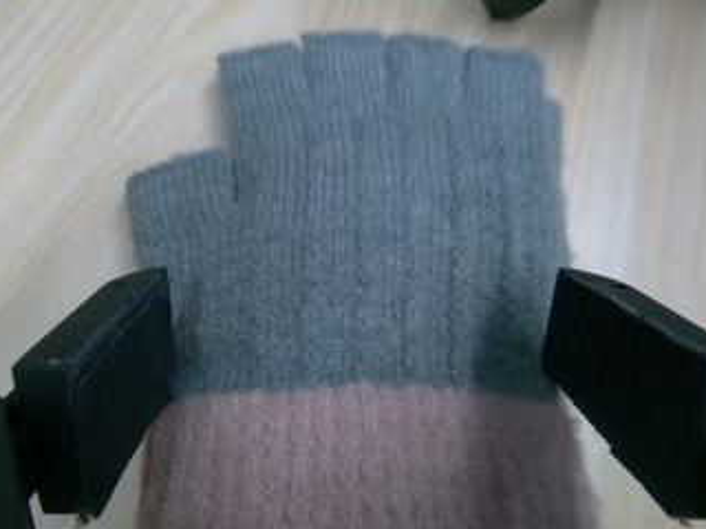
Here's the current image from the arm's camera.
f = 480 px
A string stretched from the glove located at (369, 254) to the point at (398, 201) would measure 17 millimetres.
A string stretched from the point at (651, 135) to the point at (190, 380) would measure 164 millimetres.
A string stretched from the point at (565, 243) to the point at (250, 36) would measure 118 millimetres.
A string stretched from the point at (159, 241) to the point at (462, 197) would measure 73 millimetres.
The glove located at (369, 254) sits 106 millimetres from the camera.
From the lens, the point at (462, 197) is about 118 millimetres away.
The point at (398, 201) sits 114 millimetres from the camera.
